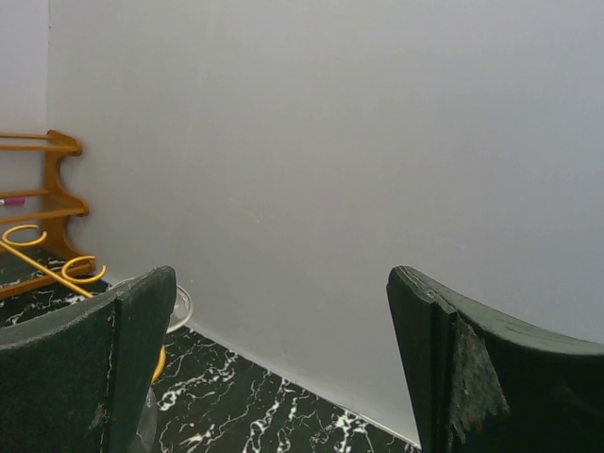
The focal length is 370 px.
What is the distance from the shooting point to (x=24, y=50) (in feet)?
2.50

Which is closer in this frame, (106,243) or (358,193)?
(358,193)

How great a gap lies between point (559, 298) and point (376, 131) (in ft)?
1.30

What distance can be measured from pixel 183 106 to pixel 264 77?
183mm

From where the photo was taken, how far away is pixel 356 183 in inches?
25.82

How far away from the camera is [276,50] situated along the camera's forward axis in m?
0.65

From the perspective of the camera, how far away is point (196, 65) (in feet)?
2.33

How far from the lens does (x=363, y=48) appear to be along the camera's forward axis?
1.982 ft

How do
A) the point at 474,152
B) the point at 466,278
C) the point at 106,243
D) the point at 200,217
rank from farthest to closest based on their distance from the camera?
the point at 106,243
the point at 200,217
the point at 466,278
the point at 474,152

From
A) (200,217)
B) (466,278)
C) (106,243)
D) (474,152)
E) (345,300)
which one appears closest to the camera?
(474,152)

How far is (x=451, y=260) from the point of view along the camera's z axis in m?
0.63

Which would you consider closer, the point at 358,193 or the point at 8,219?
the point at 358,193

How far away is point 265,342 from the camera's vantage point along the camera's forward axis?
78.0cm

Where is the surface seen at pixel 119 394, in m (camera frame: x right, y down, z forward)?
(-0.050, 0.044, 0.099)

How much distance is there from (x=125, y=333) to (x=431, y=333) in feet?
0.28

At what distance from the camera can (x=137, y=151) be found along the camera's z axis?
79.5 cm

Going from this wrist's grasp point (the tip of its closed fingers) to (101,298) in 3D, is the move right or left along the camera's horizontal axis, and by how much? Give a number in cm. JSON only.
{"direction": "left", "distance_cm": 4.7}

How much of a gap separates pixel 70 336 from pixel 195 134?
28.18 inches

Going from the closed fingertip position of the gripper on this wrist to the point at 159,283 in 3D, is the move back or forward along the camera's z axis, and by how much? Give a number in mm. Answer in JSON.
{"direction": "back", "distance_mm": 21}

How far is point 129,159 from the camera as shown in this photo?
807mm

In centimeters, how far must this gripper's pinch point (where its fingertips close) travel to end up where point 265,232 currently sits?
58.7

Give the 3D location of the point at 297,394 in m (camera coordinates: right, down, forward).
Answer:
(-0.010, 0.321, 0.724)

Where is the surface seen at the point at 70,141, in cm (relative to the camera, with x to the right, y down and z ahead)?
(-52.7, -20.2, 83.3)

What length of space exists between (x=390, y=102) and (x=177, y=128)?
0.42 meters

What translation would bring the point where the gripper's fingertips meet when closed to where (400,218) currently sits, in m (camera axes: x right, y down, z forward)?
(0.177, -0.037, 0.493)

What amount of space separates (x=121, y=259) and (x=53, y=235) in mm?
200

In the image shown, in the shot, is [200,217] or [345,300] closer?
[345,300]
